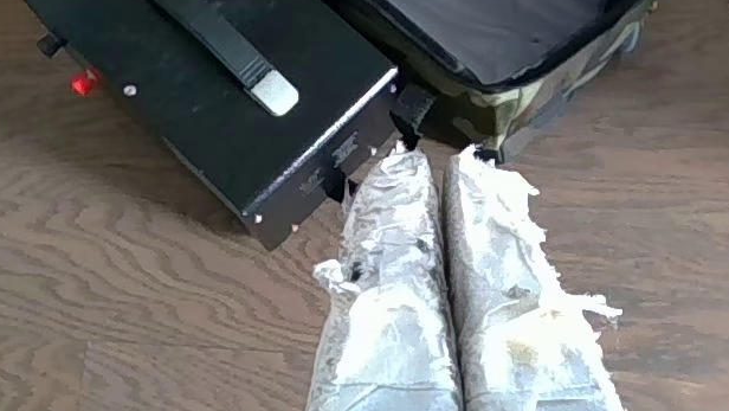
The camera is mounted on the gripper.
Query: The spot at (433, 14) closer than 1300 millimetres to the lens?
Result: Yes
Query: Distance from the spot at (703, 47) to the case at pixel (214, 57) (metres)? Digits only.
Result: 0.476
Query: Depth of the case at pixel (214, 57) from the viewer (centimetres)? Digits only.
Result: 60.0
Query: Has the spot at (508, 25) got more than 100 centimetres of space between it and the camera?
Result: No
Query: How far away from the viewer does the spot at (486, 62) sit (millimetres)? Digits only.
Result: 745
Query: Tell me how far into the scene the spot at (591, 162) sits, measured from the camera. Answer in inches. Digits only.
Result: 28.3
